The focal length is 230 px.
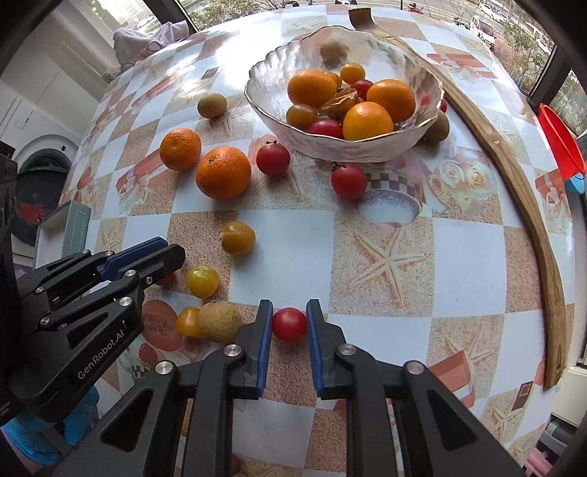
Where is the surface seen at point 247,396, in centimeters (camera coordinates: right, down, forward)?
(-1.3, 4.8, 6.2)

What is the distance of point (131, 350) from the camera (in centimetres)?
15.8

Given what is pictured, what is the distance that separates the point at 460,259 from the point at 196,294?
173mm

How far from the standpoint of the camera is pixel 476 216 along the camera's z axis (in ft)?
0.377

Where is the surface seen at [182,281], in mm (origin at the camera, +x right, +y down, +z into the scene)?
(-79, 23, 156)

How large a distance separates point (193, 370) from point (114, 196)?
24.1cm

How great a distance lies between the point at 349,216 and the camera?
13.6 centimetres

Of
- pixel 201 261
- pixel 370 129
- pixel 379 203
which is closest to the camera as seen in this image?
pixel 370 129

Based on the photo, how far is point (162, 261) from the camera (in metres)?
0.132

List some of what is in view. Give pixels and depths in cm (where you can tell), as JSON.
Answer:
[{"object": "bowl", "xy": [264, 106]}, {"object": "worktop", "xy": [385, 228], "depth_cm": 13.0}]

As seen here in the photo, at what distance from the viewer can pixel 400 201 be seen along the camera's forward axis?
0.130m

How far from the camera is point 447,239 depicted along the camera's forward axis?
119 millimetres

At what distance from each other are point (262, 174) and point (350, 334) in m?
0.122

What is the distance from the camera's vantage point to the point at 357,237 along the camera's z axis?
133mm

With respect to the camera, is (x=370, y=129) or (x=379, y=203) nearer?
(x=370, y=129)

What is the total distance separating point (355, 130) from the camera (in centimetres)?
11.4

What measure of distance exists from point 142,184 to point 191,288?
0.136 meters

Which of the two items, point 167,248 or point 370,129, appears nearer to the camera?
point 370,129
